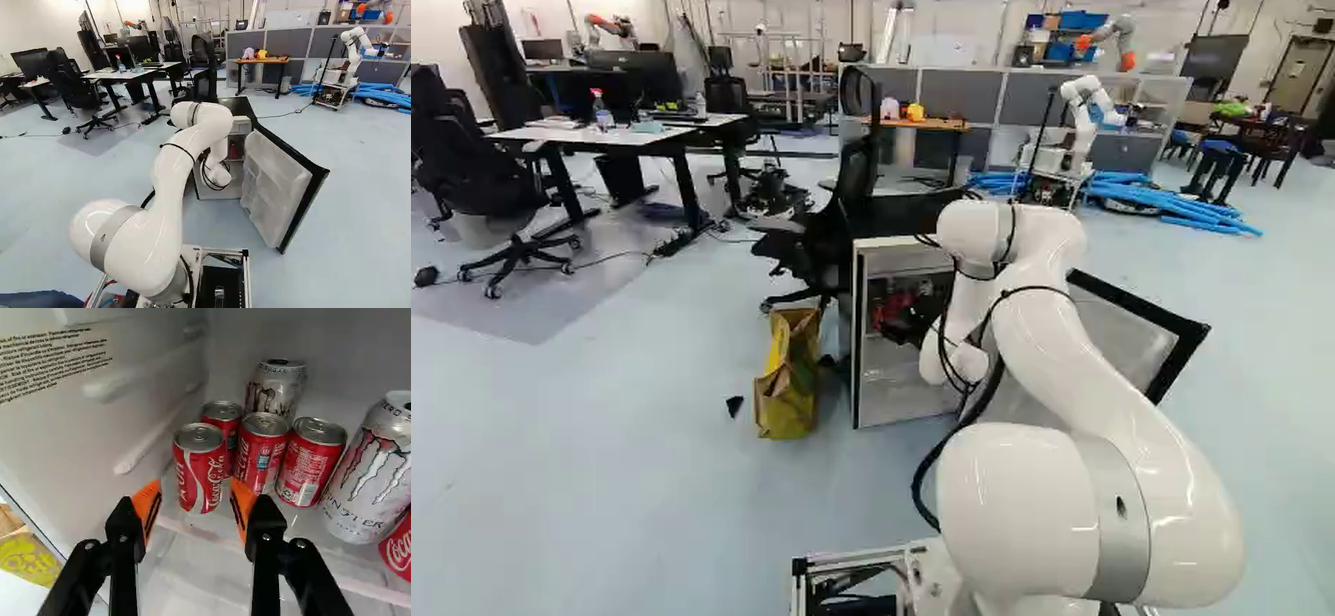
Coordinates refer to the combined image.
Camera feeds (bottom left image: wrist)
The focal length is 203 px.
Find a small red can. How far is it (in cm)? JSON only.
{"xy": [201, 469], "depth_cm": 20.8}
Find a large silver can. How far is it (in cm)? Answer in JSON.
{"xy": [389, 469], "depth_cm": 16.1}
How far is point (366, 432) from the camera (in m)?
0.171
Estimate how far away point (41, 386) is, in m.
0.124
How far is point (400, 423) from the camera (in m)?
0.147
